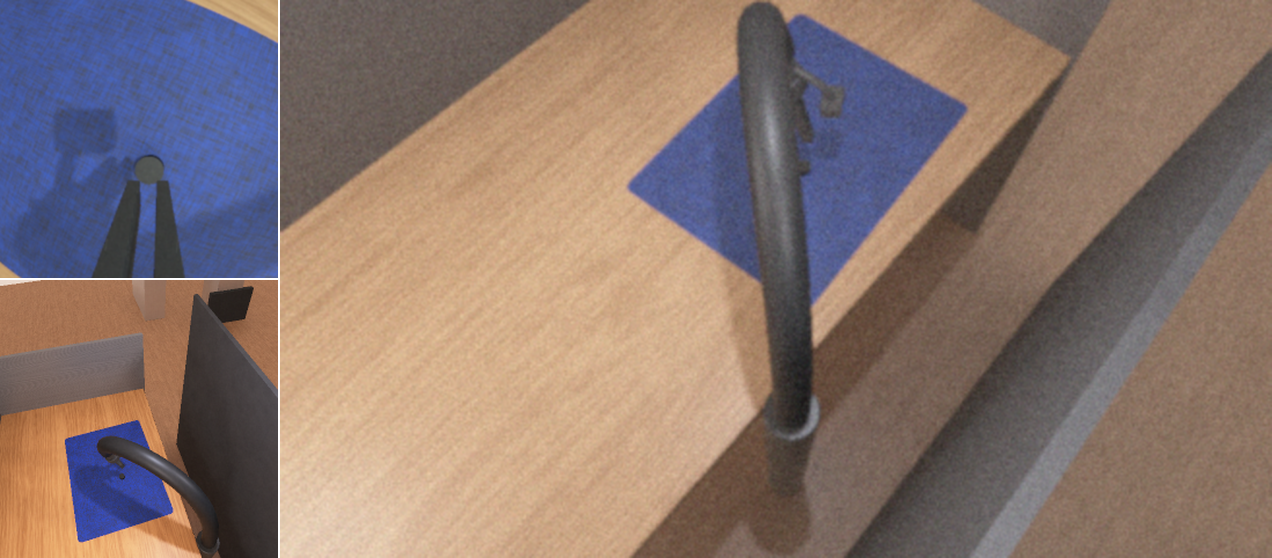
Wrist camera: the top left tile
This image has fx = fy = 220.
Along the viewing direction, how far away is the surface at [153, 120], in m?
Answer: Close to 0.212 meters.
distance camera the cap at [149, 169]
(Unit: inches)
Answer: It's about 7.9 inches away.
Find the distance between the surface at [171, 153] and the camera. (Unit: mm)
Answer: Somewhere near 212 millimeters.
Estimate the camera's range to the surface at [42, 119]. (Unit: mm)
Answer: The camera is 229 millimeters from the surface at [42, 119].
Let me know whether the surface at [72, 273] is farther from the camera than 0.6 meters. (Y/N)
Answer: N
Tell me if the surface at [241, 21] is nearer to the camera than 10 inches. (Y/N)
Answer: Y
